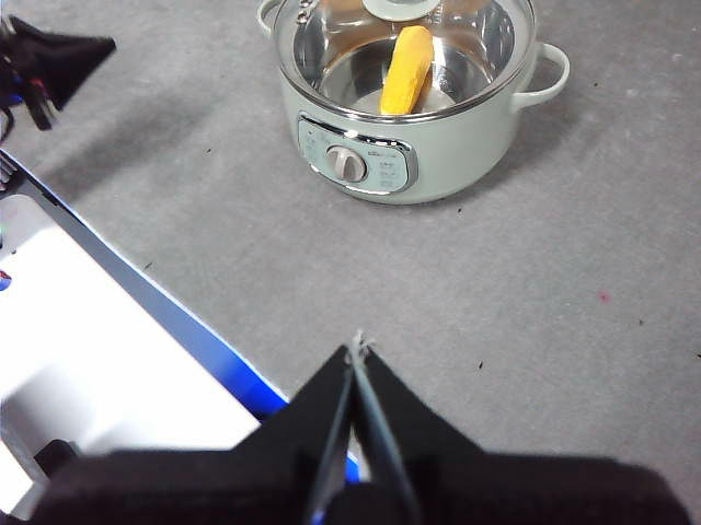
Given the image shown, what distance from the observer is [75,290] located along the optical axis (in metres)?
0.496

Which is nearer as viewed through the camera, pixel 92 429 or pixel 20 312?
pixel 92 429

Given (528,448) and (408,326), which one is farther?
(408,326)

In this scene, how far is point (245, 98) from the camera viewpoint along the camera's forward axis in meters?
0.601

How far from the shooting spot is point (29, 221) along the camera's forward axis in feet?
1.771

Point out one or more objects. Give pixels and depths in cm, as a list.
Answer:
- yellow corn (406, 70): 49.2 cm
- pot (400, 142): 40.0 cm
- lid (328, 45): 49.7 cm

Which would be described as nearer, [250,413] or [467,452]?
[467,452]

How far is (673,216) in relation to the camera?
1.597 feet

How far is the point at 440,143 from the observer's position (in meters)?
0.411

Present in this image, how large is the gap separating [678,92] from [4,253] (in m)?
0.757

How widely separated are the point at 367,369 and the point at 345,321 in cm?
34.9

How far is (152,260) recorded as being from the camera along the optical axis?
1.653 ft

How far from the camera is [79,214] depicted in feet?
1.757

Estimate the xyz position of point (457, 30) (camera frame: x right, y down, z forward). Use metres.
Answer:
(0.097, -0.229, 0.492)

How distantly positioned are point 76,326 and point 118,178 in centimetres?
17.5

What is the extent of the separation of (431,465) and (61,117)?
2.271 feet

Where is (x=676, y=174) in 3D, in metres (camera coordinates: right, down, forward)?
(0.325, -0.089, 0.508)

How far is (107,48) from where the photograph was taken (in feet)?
1.695
